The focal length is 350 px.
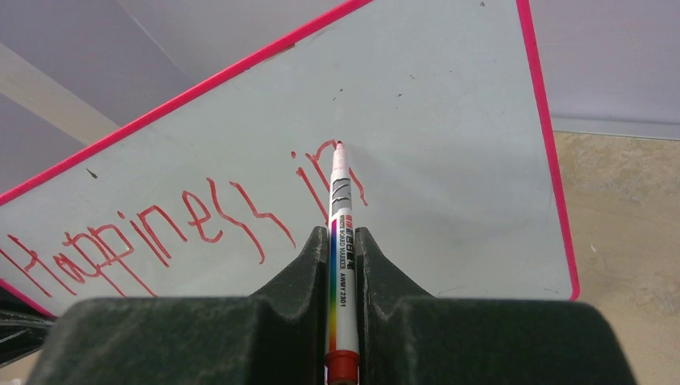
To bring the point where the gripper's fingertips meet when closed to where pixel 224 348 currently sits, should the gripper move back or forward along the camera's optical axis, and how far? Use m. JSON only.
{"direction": "back", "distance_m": 0.110}

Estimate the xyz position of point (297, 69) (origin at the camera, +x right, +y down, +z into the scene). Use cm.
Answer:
(-2.8, -7.1, 19.4)

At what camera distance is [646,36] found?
33.0 centimetres

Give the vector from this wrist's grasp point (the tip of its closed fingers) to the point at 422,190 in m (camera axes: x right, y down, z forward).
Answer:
(0.051, -0.031, 0.082)

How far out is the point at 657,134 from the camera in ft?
1.24

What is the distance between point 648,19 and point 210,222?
42.1cm

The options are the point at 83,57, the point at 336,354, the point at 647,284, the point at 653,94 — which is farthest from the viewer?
the point at 83,57

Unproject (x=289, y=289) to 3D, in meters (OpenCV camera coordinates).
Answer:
(-0.015, 0.025, 0.094)

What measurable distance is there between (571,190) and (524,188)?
0.20 meters

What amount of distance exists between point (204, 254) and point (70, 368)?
25.1cm

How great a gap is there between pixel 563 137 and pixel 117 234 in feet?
1.56

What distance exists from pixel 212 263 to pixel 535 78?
252 mm

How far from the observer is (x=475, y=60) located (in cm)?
18.7

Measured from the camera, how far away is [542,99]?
0.20m

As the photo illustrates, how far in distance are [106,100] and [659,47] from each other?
2.873 feet

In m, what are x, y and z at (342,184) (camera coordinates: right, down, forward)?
(-0.002, -0.006, 0.160)

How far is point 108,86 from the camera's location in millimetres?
701

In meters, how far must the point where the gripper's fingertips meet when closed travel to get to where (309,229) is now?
0.10

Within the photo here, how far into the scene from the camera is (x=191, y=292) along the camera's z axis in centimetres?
28.5

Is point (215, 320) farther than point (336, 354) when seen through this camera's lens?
No

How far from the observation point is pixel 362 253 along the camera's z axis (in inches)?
4.77

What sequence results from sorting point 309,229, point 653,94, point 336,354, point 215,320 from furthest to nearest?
point 653,94
point 309,229
point 336,354
point 215,320

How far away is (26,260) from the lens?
0.890ft

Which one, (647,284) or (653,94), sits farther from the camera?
(653,94)

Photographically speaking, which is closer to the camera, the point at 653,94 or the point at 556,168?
the point at 556,168

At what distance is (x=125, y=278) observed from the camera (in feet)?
0.92

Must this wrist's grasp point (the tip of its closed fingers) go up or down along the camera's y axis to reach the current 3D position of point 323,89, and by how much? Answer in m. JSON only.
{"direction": "up", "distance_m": 0.088}
